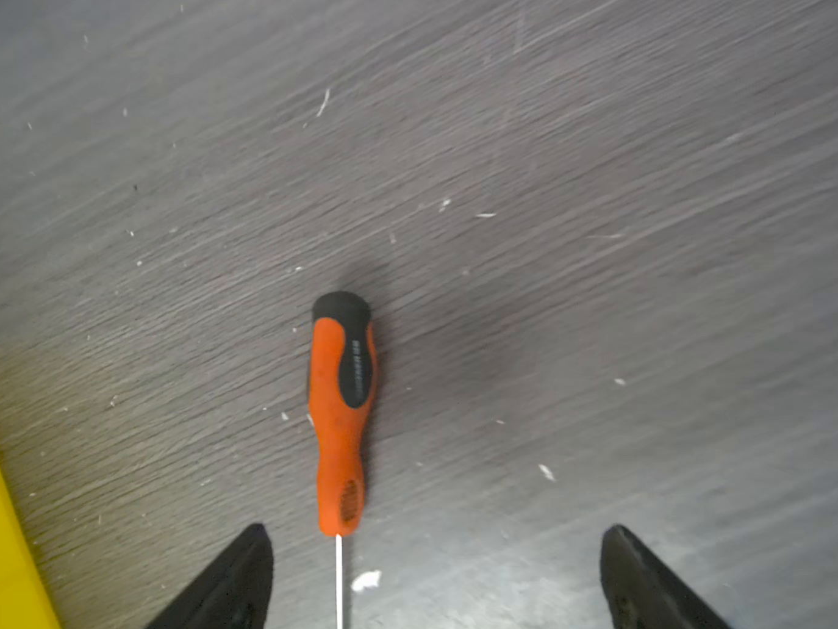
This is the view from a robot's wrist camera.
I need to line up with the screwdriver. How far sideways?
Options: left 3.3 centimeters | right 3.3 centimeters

left 3.3 centimeters

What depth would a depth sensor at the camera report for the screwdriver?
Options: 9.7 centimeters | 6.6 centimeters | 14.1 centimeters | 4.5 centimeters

14.1 centimeters

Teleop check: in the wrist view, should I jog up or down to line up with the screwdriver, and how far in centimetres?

up 0.4 centimeters

